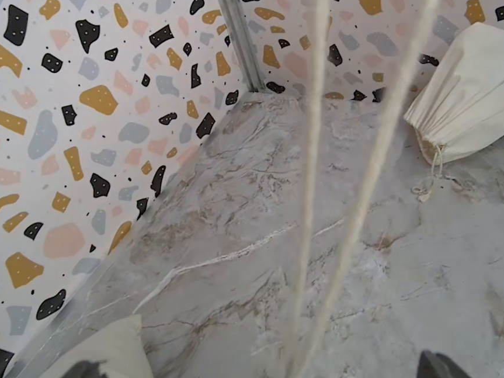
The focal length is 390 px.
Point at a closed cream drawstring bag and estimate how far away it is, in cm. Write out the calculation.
Position in the image: (490, 92)
Endpoints: (459, 35), (503, 135)
Size in pixels = √((503 - 459)² + (135 - 35)²) = 109 px
Actual size ≈ 14.4 cm
Depth = focal length × actual size / size in pixels = 390 × 14.4 / 109 = 51.5 cm
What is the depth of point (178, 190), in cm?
67.8
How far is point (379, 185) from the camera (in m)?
0.565
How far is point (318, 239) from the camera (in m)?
0.529
